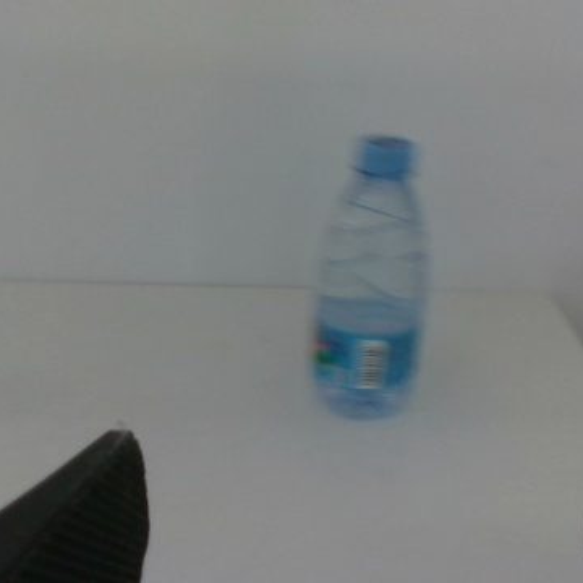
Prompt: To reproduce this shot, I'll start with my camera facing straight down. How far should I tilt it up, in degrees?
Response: 64°

